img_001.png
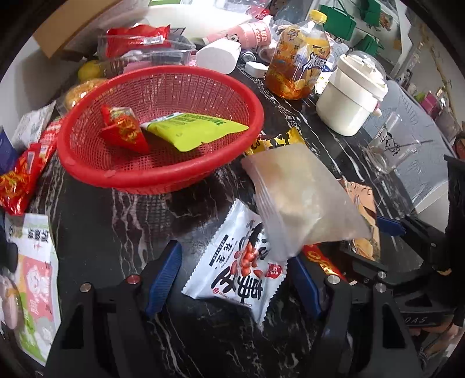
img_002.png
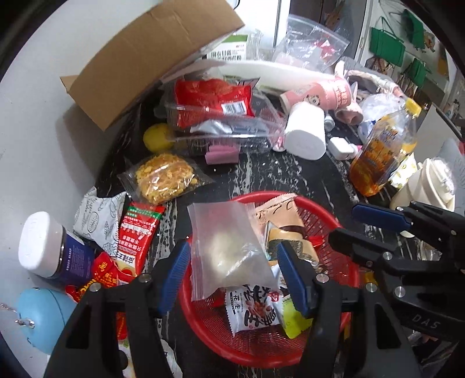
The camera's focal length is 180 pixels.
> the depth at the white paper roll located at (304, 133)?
Somewhere near 10.7 in.
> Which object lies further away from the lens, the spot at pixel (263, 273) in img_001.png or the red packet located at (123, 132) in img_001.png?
Looks like the red packet located at (123, 132) in img_001.png.
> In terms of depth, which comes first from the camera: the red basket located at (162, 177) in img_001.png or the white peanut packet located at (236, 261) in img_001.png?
The red basket is closer.
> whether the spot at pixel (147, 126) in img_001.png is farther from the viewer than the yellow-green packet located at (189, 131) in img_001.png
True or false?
True
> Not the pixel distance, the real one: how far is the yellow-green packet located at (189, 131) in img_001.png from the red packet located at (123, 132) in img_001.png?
Straight line: 2.7 in.
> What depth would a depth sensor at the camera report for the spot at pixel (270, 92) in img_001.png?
About 11.6 in.
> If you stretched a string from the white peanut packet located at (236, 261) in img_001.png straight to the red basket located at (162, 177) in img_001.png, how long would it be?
~2.6 in
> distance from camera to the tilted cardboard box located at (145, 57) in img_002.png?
5.5 in from the camera.
